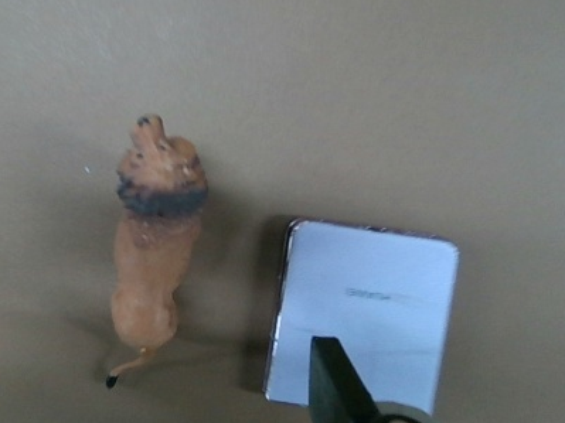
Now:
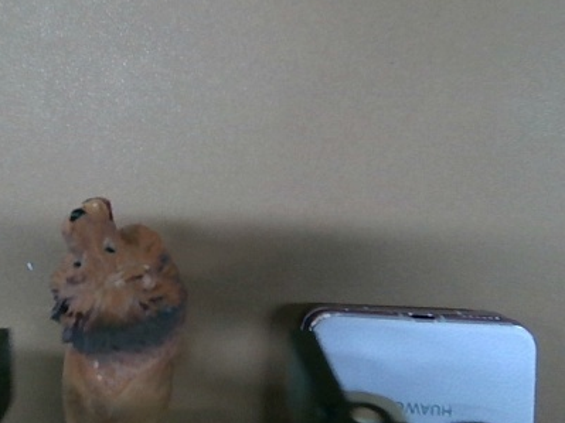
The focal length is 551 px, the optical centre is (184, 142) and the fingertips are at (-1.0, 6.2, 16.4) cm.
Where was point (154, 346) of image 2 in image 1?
[185, 216]
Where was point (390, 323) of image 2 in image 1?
[352, 232]
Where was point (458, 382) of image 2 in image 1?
[397, 278]
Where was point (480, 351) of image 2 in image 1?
[416, 257]
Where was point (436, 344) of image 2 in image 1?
[384, 249]
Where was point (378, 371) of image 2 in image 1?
[339, 265]
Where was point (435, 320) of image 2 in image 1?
[386, 232]
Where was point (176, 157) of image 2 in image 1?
[204, 97]
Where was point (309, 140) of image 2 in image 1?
[306, 92]
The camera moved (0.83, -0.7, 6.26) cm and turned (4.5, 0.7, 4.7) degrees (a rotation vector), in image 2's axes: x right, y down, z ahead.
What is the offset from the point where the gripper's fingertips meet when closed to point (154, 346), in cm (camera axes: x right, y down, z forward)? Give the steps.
Match in image 1: (185, 216)
Lens distortion: small
With the camera's turn undone = (185, 216) rotated by (-4.5, -0.7, -4.7) degrees = (186, 261)
Shift in y = 261 - 346 = -85 px
Pixels from centre = 261 - 142 = 119 px
Depth = (focal length · move down - pixels from centre · move ahead) / shift = (551 · (-0.7) - 119 · 6.26) / (-85) = (-385.7 - 744.94) / (-85) = -1130.64 / (-85) = 13.3 cm
Right of the camera = (x - centre x) · depth / focal length = (154 - 184) · 13.3 / 551 = -0.7 cm
Down from the camera = (y - centre y) · depth / focal length = (346 - 142) · 13.3 / 551 = 4.9 cm
Offset = (right, down, depth) - fingertips = (-0.7, 4.9, 13.3) - (-1.0, 6.2, 16.4) = (0.3, -1.3, -3.1) cm
Between the fingers? maybe
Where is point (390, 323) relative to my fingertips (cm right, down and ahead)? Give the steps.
Match in image 1: (352, 232)
Lens distortion: small
With the camera's turn undone = (352, 232) rotated by (-4.5, -0.7, -4.7) degrees = (356, 263)
Shift in y = 263 - 323 = -60 px
Pixels from centre = 263 - 142 = 121 px
Depth = (focal length · move down - pixels from centre · move ahead) / shift = (551 · (-0.7) - 121 · 6.26) / (-60) = (-385.7 - 757.46) / (-60) = -1143.16 / (-60) = 19.1 cm
Right of the camera = (x - centre x) · depth / focal length = (390 - 184) · 19.1 / 551 = 7.1 cm
Down from the camera = (y - centre y) · depth / focal length = (323 - 142) · 19.1 / 551 = 6.3 cm
Offset = (right, down, depth) - fingertips = (7.1, 6.3, 19.1) - (-1.0, 6.2, 16.4) = (8.1, 0.1, 2.7) cm
Between the fingers? no
